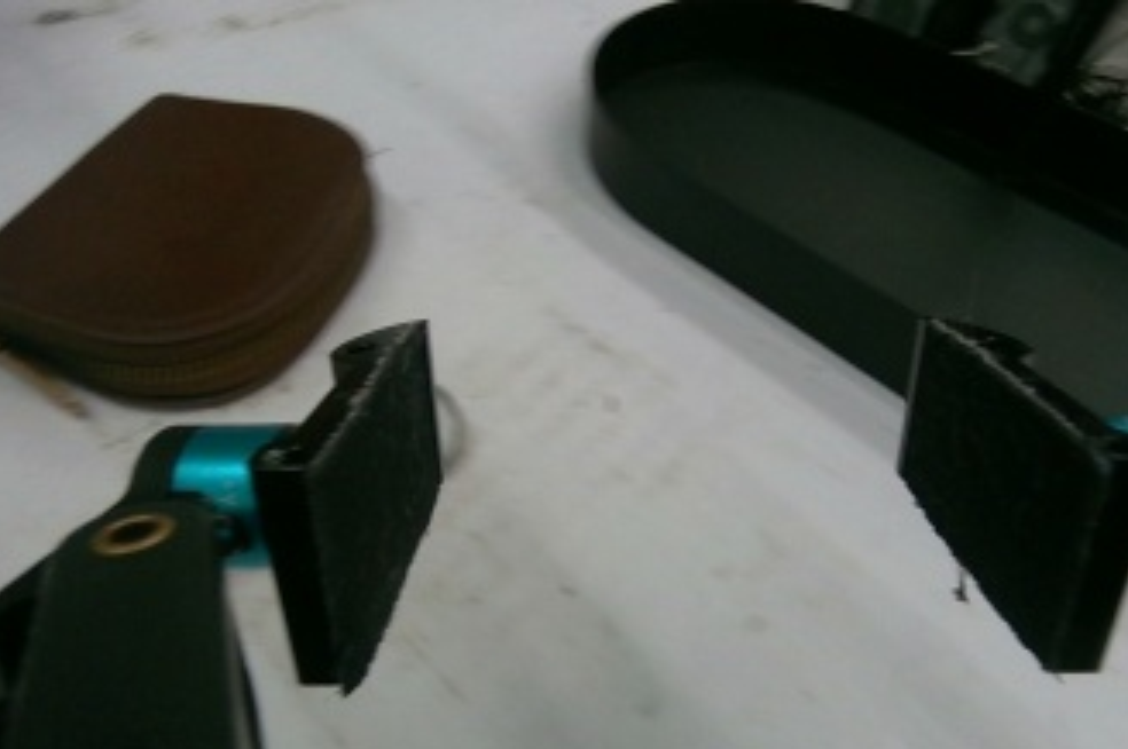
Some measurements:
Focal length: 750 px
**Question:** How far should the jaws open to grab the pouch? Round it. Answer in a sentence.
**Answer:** The true width of the pouch is 11 centimetres.

